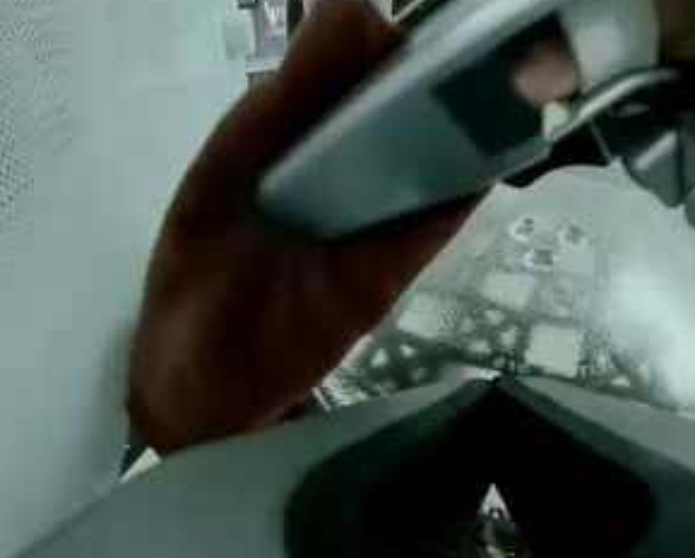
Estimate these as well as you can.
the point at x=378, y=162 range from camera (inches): 3.6
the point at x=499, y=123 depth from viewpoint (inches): 2.9
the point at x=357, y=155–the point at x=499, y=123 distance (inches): 1.5
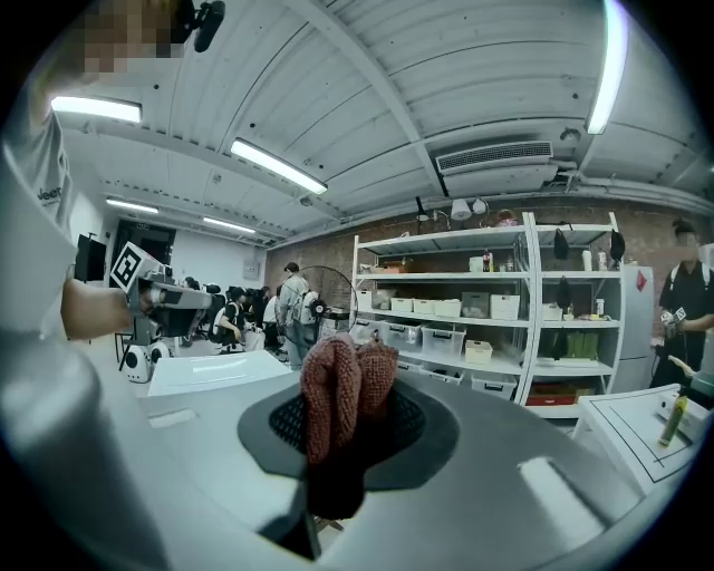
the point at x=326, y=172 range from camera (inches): 81.8
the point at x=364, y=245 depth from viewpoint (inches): 85.3
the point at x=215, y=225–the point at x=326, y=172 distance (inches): 142.2
